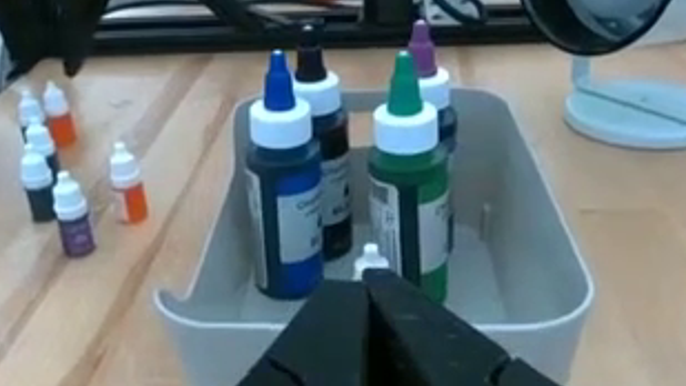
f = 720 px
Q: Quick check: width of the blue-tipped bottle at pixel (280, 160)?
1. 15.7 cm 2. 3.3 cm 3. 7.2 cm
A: 2.
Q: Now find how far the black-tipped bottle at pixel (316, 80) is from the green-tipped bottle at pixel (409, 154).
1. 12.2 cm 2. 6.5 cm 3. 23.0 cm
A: 2.
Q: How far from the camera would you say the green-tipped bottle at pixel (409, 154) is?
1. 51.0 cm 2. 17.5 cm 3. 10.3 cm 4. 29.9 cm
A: 4.
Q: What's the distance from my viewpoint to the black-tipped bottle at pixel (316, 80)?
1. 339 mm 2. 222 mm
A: 1.
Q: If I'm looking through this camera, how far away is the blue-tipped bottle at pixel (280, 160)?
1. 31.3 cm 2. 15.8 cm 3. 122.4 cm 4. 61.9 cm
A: 1.
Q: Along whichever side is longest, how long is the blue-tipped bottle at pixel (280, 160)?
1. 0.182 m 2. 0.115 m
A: 2.
